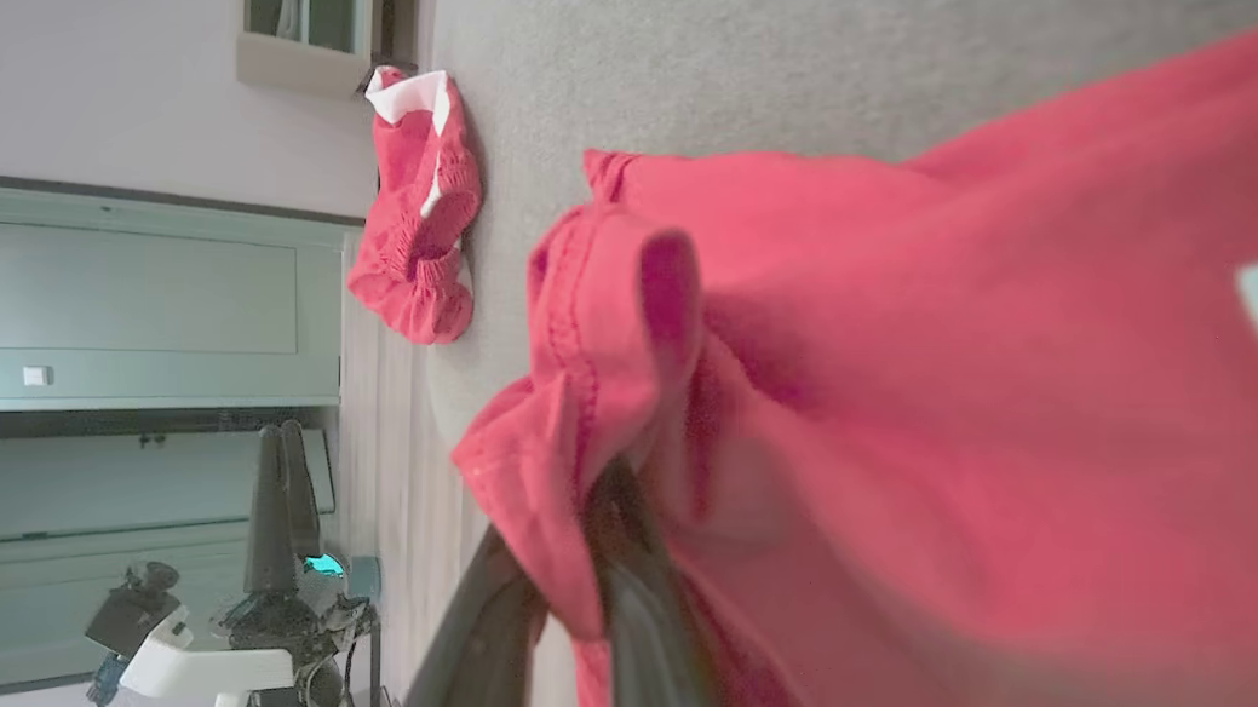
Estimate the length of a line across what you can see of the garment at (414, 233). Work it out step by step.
Real size ≈ 18.8 cm
Endpoints: (405, 335), (429, 73)
Size in pixels = √((429 - 405)² + (335 - 73)²) = 263 px
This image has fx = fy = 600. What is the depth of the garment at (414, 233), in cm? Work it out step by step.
Depth = focal length × real size / size in pixels = 600 × 18.8 / 263 = 42.9 cm
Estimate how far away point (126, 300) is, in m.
2.028
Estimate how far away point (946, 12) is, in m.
0.121
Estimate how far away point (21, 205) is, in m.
1.820
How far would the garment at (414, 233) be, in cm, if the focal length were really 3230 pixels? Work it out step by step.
Depth = focal length × real size / size in pixels = 3230 × 18.8 / 263 = 230.9 cm
